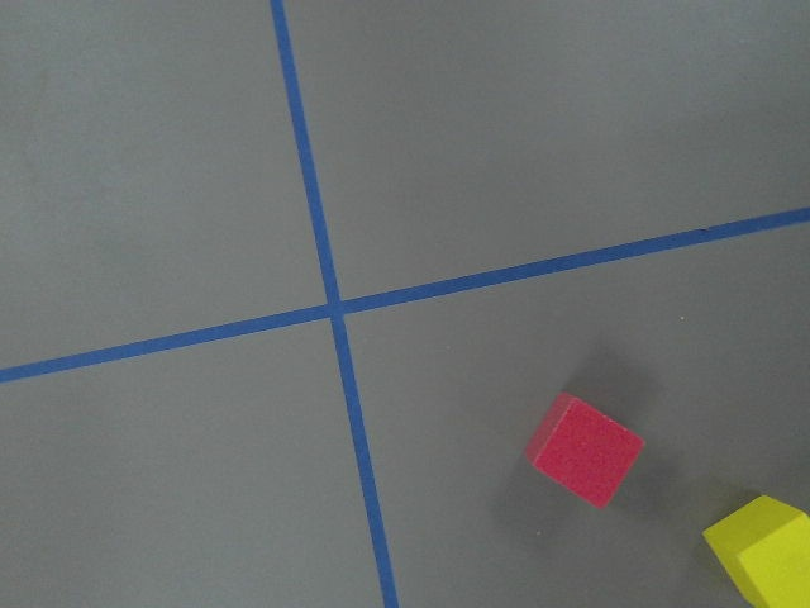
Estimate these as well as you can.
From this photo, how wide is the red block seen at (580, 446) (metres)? 0.059 metres, roughly.
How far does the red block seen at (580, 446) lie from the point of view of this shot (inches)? 13.9 inches, roughly.
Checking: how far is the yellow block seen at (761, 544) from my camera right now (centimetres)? Looks like 34.7 centimetres.
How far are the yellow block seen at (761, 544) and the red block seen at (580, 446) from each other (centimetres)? It comes to 12.1 centimetres.
